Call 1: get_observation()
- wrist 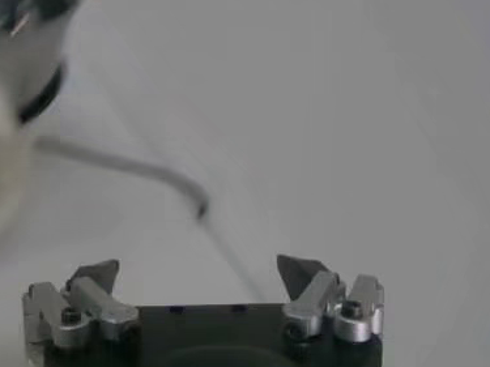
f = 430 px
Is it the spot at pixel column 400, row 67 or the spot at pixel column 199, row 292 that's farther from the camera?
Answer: spot at pixel column 199, row 292
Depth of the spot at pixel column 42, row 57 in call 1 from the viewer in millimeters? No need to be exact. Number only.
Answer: 264
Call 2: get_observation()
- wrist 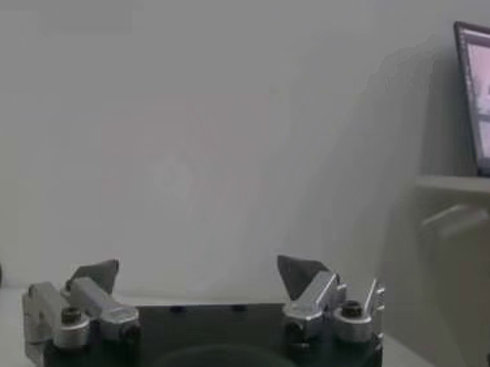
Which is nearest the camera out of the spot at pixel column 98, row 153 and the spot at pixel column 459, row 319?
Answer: spot at pixel column 98, row 153
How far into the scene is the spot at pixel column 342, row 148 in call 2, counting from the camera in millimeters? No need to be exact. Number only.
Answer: 729
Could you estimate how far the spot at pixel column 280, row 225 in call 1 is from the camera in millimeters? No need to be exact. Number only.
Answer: 468
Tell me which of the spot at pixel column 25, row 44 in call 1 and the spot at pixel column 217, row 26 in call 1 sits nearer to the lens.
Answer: spot at pixel column 25, row 44 in call 1
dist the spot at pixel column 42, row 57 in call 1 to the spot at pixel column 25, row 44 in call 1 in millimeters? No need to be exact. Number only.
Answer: 23
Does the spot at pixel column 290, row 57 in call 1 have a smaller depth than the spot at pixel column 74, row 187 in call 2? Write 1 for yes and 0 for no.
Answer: 1
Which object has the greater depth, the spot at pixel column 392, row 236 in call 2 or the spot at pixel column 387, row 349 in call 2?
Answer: spot at pixel column 392, row 236 in call 2
